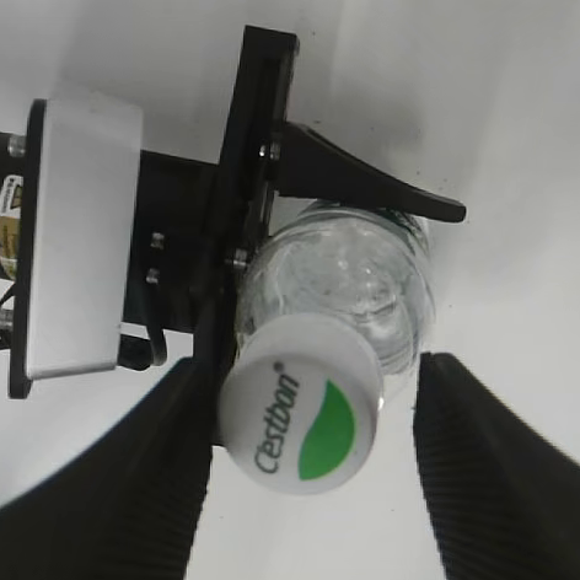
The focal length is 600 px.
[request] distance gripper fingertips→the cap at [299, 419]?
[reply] The straight-line distance between the gripper tips and the cap at [299, 419] is 0.8 inches.
